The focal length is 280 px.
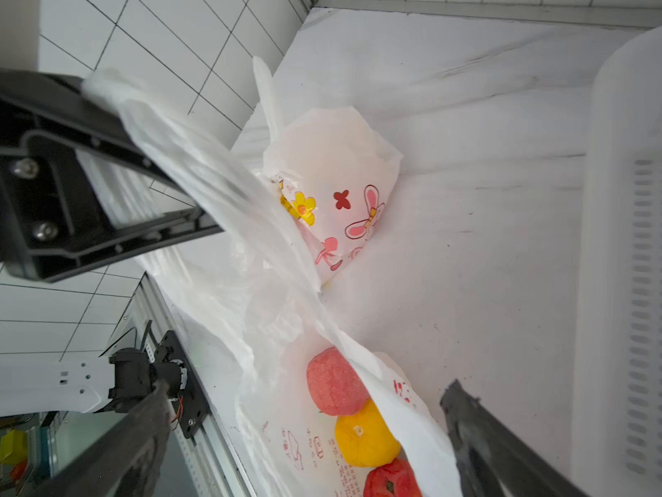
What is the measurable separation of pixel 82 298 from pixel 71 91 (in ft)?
2.413

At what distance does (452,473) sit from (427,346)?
0.583 ft

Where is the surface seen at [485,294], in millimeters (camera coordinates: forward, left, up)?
(326, -169, -47)

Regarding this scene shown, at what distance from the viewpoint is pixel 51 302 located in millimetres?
557

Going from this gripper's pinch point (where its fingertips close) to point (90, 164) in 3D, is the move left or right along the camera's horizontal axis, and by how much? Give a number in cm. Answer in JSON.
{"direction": "left", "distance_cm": 7.9}

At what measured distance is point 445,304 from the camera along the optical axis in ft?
1.123

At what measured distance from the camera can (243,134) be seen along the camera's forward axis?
2.089 feet

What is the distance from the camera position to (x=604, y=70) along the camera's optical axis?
0.237 meters

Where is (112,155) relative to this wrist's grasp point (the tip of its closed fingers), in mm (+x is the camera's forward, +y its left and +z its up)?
(-4, 69, 81)

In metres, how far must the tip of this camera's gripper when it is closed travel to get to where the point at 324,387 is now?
0.223

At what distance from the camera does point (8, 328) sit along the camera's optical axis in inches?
20.60

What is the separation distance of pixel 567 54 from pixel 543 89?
0.141 feet

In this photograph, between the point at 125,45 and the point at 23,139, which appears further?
the point at 125,45

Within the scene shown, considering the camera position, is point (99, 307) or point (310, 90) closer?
point (310, 90)

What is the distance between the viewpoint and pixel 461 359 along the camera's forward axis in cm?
32.0

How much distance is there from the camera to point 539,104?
35.1 cm

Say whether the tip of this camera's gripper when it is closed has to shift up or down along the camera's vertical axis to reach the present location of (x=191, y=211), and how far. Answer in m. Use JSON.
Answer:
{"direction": "up", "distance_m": 0.065}

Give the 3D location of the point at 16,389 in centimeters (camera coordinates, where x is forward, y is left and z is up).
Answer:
(31.2, 39.9, -16.7)

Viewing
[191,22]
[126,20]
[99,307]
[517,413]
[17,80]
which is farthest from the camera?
[99,307]

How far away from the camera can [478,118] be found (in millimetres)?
380

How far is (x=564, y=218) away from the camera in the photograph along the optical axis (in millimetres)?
312

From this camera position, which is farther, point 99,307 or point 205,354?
point 99,307

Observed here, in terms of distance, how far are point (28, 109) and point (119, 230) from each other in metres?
0.043

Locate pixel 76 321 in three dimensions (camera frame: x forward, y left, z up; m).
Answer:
(0.612, 0.619, -0.165)

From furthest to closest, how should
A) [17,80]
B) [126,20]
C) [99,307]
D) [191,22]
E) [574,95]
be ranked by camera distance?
[99,307] > [191,22] > [126,20] > [574,95] > [17,80]

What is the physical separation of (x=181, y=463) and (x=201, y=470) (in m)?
0.056

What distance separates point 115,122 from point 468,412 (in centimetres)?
14.0
